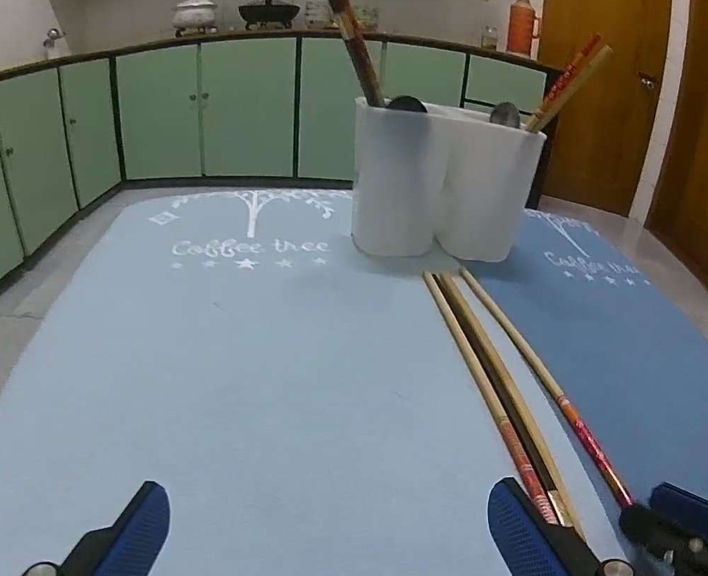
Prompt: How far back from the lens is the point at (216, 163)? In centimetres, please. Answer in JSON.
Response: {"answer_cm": 200}

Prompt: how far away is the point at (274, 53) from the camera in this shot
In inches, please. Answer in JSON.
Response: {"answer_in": 68}

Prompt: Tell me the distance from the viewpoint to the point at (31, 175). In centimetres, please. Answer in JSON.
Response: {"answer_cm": 127}

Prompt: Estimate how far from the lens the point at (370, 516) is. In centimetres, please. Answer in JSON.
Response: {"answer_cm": 16}

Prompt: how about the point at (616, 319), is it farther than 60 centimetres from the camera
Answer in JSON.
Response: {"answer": false}

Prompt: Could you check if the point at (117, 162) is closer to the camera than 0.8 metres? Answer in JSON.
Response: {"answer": false}

